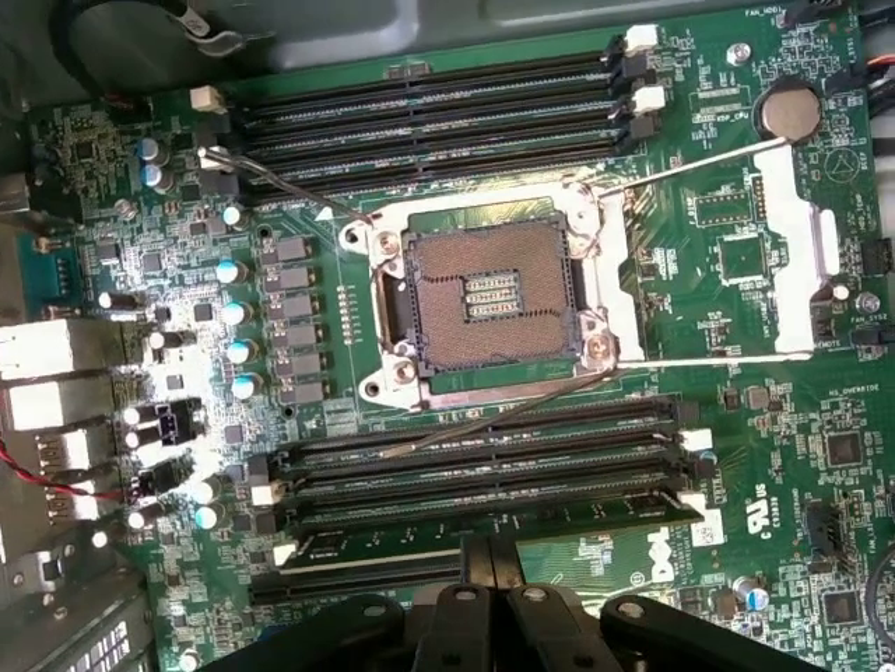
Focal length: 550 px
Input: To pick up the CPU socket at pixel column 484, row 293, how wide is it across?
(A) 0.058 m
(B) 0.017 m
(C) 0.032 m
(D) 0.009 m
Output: (A)
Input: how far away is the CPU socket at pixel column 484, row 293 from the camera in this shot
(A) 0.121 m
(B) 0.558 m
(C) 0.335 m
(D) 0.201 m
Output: (D)
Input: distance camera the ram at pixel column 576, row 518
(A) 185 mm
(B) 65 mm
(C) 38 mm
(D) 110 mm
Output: (A)
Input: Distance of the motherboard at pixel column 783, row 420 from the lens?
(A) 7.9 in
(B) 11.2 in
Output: (A)
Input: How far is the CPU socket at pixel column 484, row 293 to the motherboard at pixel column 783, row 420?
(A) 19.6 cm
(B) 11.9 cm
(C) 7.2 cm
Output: (B)
